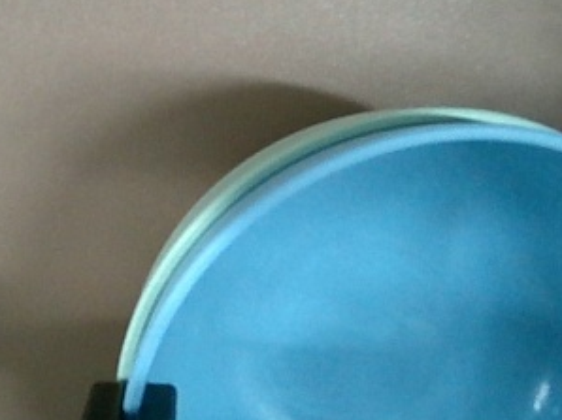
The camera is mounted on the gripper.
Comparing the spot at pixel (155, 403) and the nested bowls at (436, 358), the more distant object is the nested bowls at (436, 358).
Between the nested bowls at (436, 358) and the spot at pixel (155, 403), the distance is 9 cm.
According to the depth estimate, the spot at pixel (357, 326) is 20 cm from the camera.
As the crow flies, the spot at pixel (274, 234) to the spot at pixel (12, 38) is 8 cm.
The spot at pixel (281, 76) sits 19 cm from the camera.
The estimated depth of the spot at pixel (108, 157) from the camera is 19 cm.
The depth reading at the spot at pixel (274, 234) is 18 cm.
